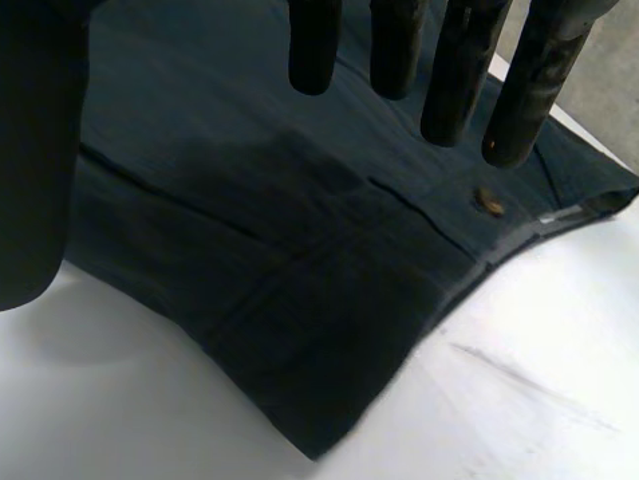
**Question:** Let me know the depth of pixel (535, 421). Give it in centimeters.
**Answer:** 19.2 centimetres

**Question:** By what amount is pixel (582, 82) deeper than pixel (516, 347) in centimeters?
**Answer:** 41.4 centimetres

**Question:** Can you tell me whether pixel (131, 307) or pixel (493, 272) is closer to the camera?
**Answer:** pixel (131, 307)

**Question:** Please estimate how far pixel (516, 347) lies from pixel (582, 82). Give it in centimeters.
**Answer:** 52.4 centimetres

**Question:** farther from camera: pixel (263, 456) or pixel (632, 208)?
**Answer:** pixel (632, 208)

